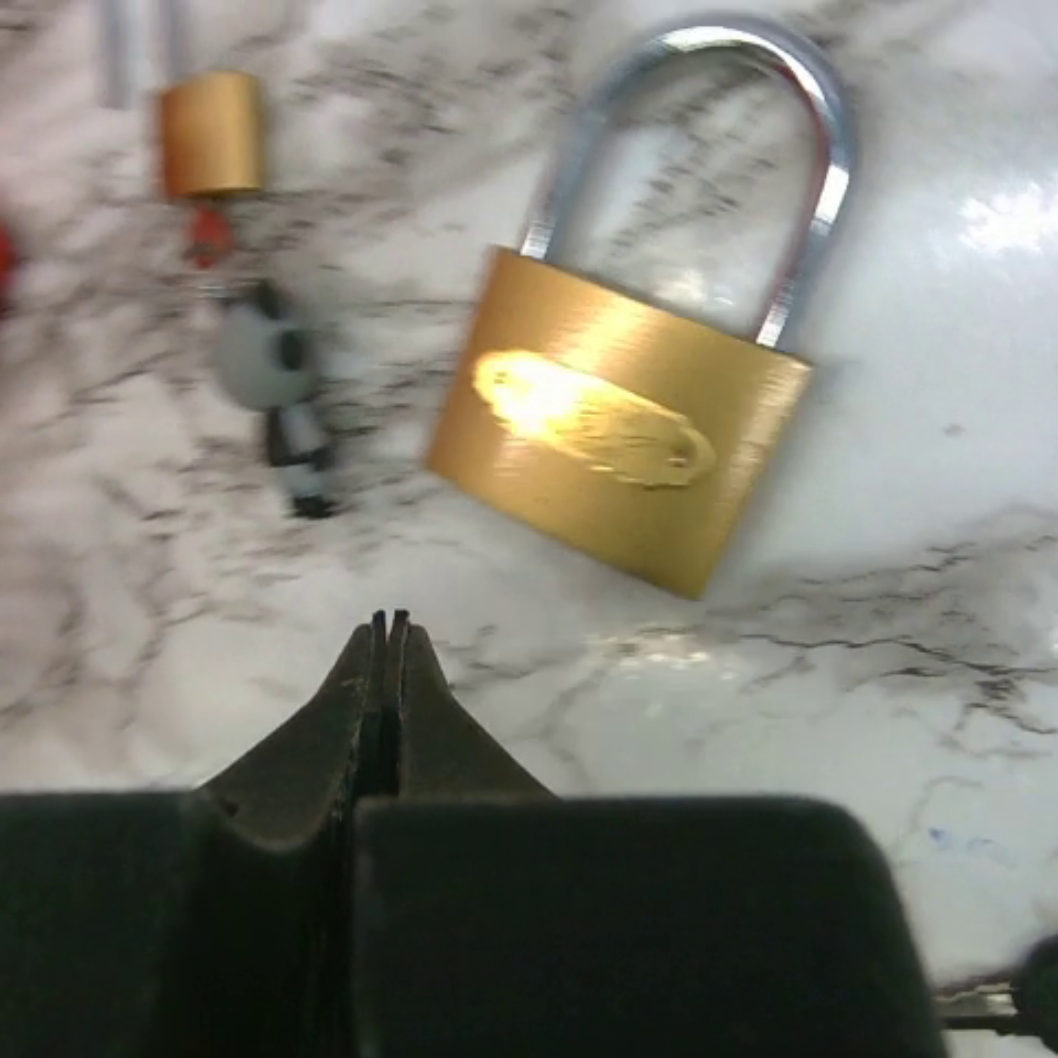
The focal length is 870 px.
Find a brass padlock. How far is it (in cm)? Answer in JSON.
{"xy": [607, 419], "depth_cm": 16.7}
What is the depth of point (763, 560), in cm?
17.6
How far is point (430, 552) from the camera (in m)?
0.212
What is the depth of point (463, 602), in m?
0.210
